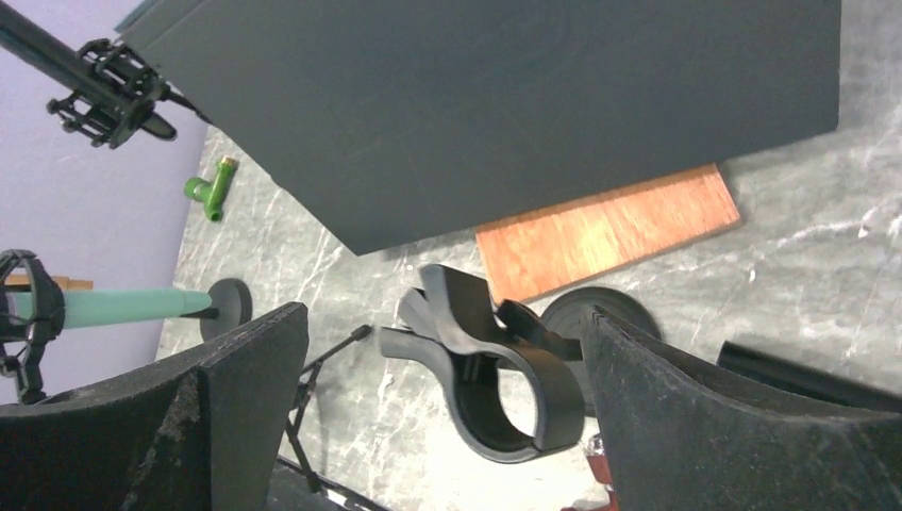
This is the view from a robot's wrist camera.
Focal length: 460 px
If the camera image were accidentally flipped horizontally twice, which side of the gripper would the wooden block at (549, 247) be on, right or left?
Right.
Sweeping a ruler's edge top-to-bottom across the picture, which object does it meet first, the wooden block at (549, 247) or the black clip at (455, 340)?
The wooden block.
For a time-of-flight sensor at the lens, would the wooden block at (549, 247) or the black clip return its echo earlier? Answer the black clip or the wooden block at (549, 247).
The black clip.
